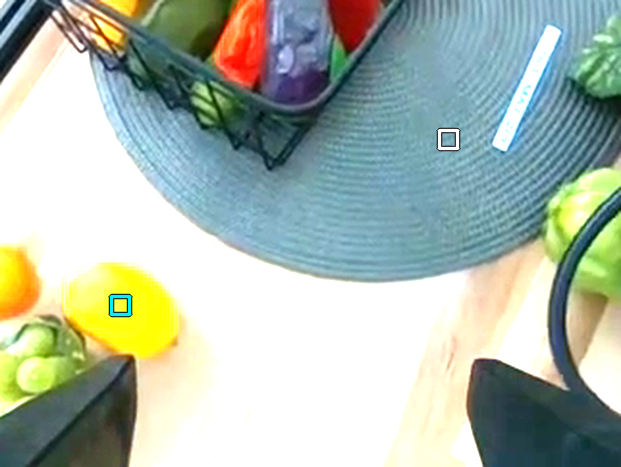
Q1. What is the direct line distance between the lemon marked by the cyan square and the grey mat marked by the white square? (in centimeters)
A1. It comes to 22.7 centimeters.

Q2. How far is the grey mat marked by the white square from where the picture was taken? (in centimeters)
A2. I'd say 39.4 centimeters.

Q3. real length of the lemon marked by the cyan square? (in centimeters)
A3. Estimated 6.9 centimeters.

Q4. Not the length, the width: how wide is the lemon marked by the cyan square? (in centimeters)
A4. Something like 4.7 centimeters.

